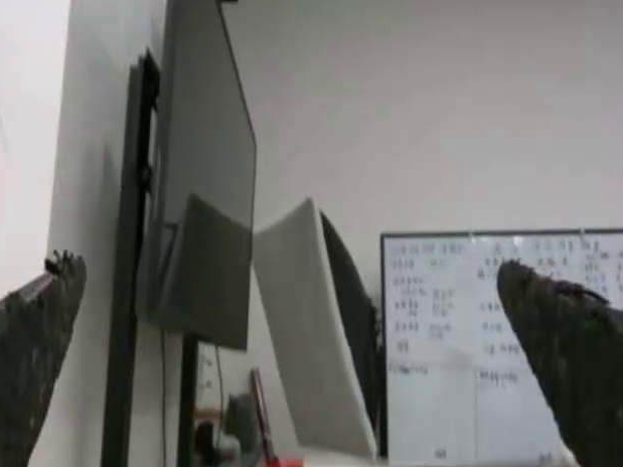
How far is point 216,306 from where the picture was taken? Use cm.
About 115.1 cm.
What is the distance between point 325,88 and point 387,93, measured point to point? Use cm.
Looks like 39.4 cm.
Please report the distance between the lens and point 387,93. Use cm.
322.3 cm or so.
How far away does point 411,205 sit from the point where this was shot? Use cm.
306.1 cm or so.
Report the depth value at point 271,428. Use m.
The camera is 2.887 m from point 271,428.
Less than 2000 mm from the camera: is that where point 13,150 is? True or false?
true
